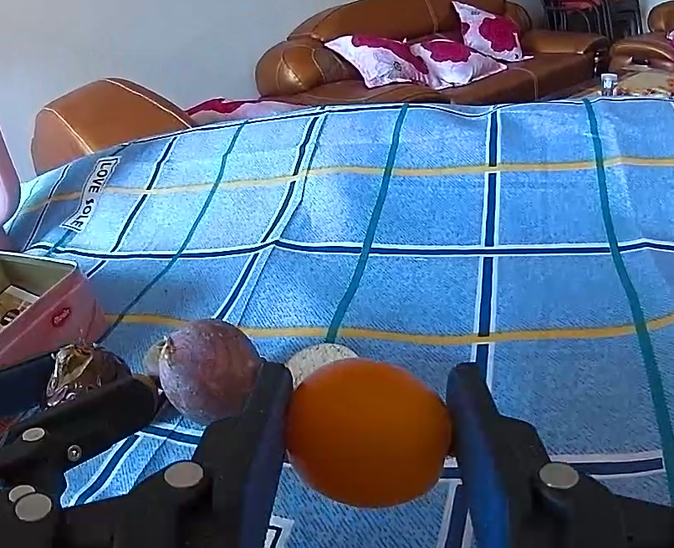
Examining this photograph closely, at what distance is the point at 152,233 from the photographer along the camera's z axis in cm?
42.1

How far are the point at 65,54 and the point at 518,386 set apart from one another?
2.427 meters

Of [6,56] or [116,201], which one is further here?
[6,56]

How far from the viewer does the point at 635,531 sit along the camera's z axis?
2.48 inches

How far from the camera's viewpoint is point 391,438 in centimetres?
10.3

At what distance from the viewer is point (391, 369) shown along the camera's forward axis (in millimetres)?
114

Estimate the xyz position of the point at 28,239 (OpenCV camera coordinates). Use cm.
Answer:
(-33.7, -3.2, 48.7)

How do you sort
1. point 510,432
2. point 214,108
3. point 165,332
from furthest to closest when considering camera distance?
point 214,108
point 165,332
point 510,432

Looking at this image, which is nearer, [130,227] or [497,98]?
[130,227]

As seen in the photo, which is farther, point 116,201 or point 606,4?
point 606,4

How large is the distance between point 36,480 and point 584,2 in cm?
400.7

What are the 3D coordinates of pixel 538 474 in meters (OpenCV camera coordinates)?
(0.033, 0.034, 0.075)

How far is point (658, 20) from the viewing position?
2.782m

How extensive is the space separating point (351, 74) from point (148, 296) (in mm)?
2192

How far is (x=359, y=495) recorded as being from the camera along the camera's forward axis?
0.106m

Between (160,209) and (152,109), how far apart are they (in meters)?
0.897

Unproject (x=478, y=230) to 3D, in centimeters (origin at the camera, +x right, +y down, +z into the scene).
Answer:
(9.1, -2.8, 32.1)

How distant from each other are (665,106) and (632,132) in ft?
0.162

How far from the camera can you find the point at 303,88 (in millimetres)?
2321

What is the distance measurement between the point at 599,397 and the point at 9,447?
0.211 meters

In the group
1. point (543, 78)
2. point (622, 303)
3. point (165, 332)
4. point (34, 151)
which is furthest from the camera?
point (543, 78)

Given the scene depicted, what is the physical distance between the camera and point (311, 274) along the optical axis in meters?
0.318

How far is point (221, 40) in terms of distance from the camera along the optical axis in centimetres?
238.2
